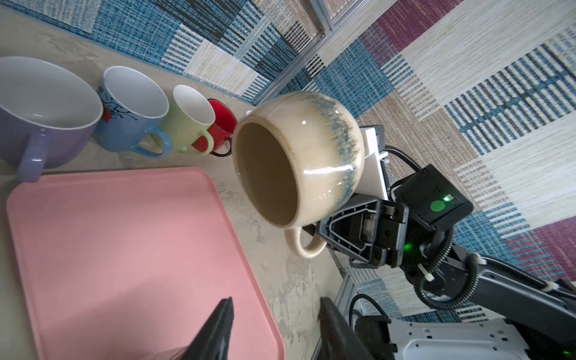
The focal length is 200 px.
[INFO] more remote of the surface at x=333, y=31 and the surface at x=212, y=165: the surface at x=333, y=31
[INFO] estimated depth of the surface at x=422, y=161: 61.1cm
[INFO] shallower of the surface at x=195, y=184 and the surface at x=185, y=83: the surface at x=195, y=184
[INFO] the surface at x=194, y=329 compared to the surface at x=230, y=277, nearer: the surface at x=194, y=329
